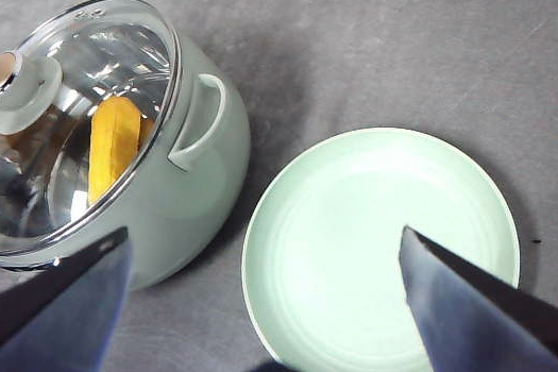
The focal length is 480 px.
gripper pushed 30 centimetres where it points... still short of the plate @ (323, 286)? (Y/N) N
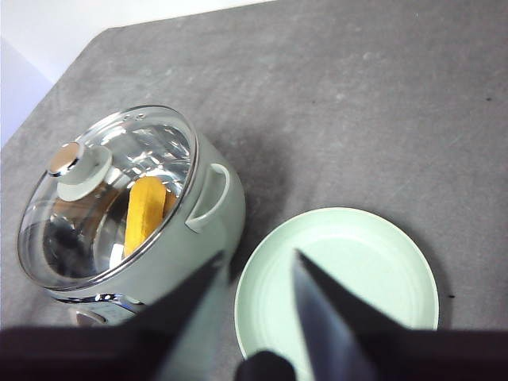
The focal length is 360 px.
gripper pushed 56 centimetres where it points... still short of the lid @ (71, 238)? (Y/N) N
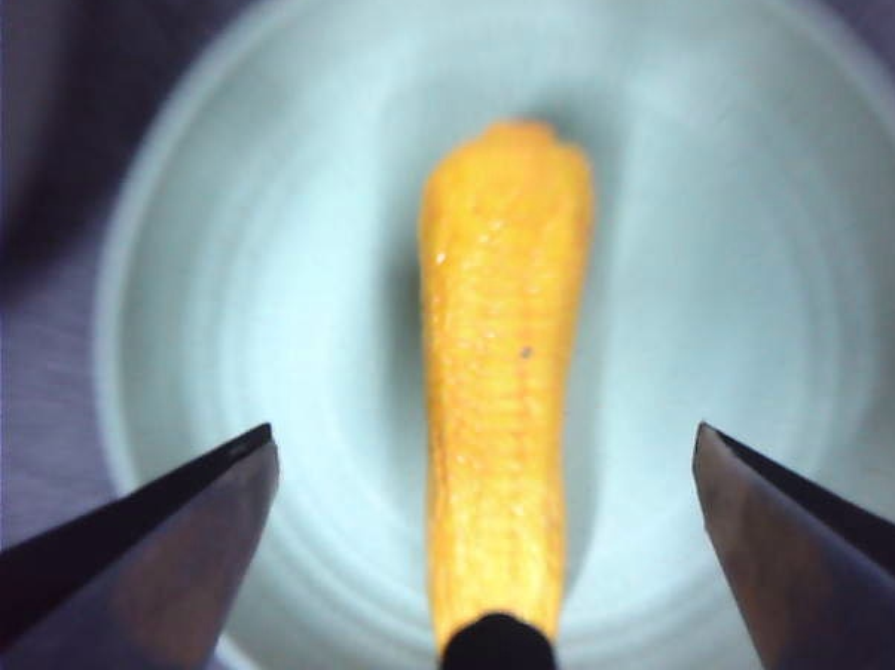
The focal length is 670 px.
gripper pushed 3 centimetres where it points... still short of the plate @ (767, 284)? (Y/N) Y
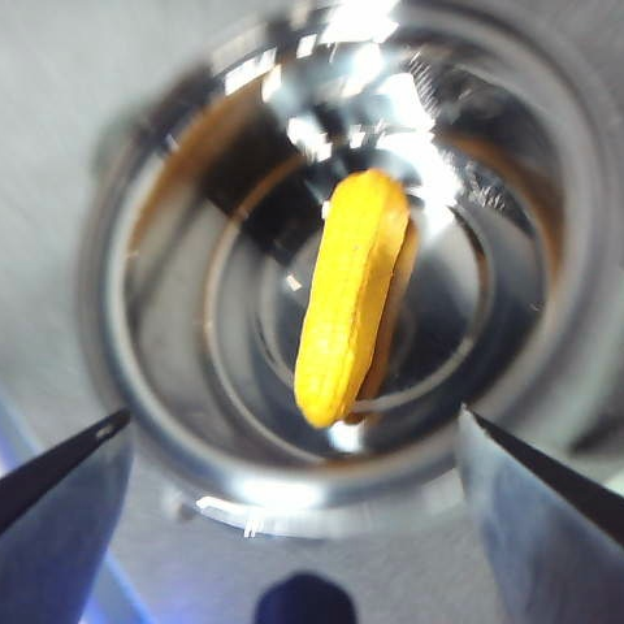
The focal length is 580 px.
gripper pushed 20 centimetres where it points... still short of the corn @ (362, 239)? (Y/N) N
